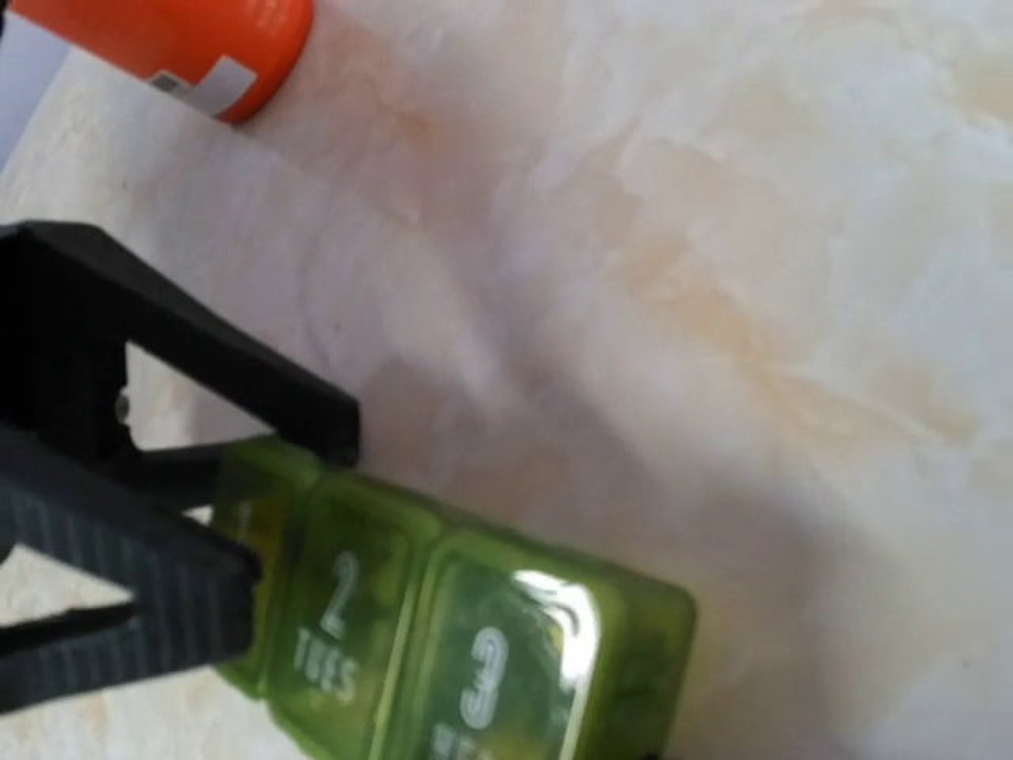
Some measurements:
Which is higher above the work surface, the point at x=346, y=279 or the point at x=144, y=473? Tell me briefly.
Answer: Of the point at x=346, y=279 and the point at x=144, y=473, the point at x=144, y=473 is higher.
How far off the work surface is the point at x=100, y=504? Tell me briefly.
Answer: Relative to the work surface, the height of the point at x=100, y=504 is 6.2cm.
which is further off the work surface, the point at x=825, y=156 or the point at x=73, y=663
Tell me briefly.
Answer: The one that's higher is the point at x=73, y=663.
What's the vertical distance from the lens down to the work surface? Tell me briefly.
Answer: The lens's height over the work surface is 10.1cm.
